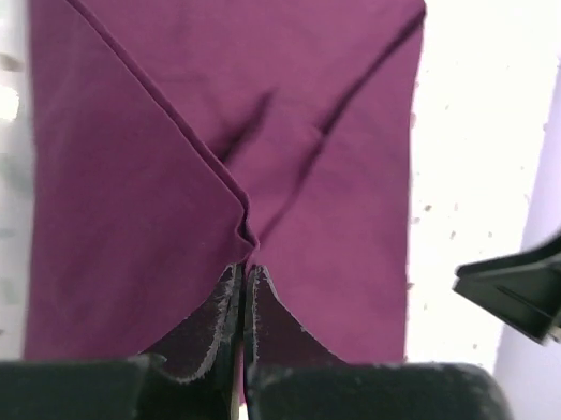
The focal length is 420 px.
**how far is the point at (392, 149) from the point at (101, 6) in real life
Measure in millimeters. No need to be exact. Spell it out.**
Three hundred fourteen millimetres.

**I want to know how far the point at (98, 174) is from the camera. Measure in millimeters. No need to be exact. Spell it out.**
Two hundred fourteen millimetres.

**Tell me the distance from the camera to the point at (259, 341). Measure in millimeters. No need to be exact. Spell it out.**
Eighty-one millimetres.

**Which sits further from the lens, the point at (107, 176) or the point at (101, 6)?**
The point at (101, 6).

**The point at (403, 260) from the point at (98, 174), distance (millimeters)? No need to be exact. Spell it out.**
Three hundred forty-five millimetres.

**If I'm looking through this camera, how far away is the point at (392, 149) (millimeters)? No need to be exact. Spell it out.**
Four hundred fifty-four millimetres.

